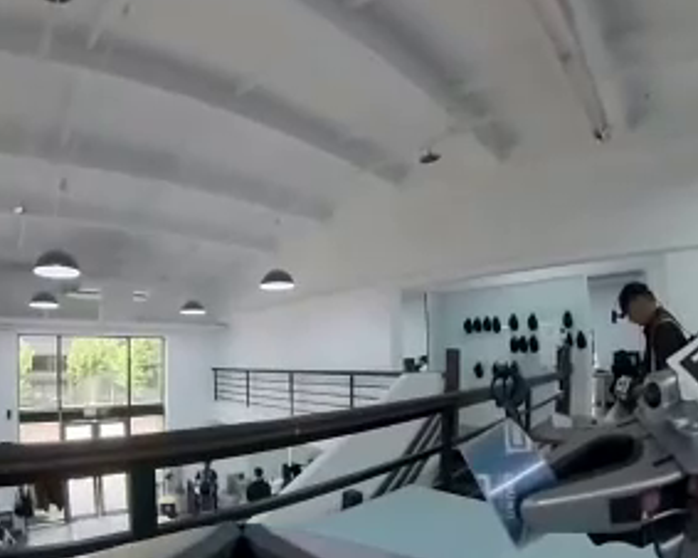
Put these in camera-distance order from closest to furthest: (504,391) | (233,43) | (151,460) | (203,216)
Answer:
(151,460) → (504,391) → (233,43) → (203,216)

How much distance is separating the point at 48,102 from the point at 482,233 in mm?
5078

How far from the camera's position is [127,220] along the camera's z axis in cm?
483.3

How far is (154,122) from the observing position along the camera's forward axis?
137.90 inches

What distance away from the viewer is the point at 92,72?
8.346ft

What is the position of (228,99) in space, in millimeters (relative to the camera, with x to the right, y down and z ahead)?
(-1059, -1751, 3346)

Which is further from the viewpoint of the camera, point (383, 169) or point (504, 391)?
point (383, 169)

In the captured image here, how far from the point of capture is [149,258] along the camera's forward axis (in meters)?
5.827

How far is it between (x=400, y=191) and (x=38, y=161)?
4.758 metres

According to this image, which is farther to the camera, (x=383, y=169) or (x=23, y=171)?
(x=383, y=169)

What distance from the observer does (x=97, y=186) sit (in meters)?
4.093

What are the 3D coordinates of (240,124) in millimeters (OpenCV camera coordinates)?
(-1099, -1719, 3890)

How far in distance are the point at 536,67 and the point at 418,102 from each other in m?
1.196

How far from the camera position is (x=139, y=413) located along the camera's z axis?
539.9 cm

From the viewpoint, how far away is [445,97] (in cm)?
365.4

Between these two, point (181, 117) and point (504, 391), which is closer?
point (504, 391)

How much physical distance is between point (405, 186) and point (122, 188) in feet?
12.855

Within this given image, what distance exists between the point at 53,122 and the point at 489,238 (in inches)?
202.75

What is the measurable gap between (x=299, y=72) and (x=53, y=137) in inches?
106.22

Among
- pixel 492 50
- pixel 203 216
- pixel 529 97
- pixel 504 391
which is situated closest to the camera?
pixel 504 391

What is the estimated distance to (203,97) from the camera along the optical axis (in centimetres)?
316.3

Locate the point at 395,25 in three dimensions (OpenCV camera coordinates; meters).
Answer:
(0.470, -2.037, 2.905)

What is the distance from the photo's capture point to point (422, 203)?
5.373 meters
